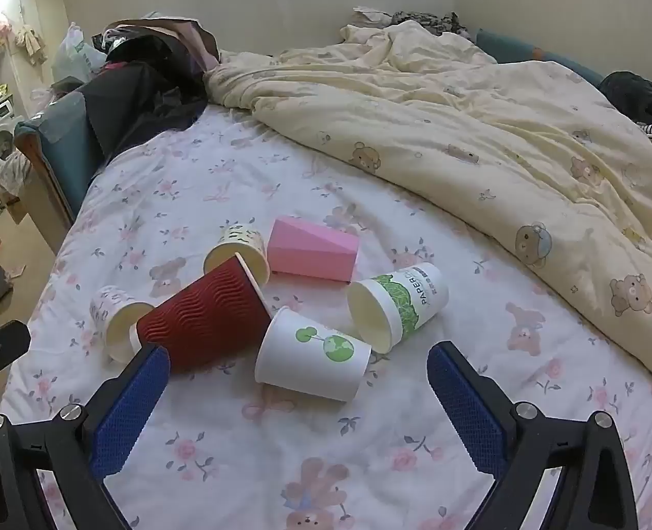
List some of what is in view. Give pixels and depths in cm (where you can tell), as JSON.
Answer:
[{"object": "large red ribbed cup", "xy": [207, 318], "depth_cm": 25.0}, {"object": "cream bear-print duvet", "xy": [490, 133], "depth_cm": 47.5}, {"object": "pink faceted cup", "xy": [313, 250], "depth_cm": 33.5}, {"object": "white patterned cup", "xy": [115, 318], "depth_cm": 24.4}, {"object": "small green-dotted cup", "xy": [238, 250]}]

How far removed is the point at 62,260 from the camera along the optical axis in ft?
1.183

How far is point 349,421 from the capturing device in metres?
0.247

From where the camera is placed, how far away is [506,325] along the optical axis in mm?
291

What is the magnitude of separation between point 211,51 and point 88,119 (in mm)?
719

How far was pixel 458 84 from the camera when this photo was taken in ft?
2.266

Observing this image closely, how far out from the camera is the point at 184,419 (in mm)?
244

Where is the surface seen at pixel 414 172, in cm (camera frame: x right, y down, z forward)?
(12.7, -12.9, 42.4)

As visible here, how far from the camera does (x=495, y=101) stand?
58.9cm

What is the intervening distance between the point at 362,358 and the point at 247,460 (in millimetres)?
130

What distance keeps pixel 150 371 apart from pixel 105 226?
457 mm

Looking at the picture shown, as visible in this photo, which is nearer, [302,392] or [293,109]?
[302,392]

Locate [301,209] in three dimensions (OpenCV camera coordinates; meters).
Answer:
(-0.035, -0.081, 0.459)

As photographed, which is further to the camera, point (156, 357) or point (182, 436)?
point (182, 436)

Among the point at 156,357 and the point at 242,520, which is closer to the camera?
the point at 156,357

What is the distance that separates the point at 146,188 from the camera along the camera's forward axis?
1.617ft

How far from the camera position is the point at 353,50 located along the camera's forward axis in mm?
999

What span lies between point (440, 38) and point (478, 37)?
14.81 inches
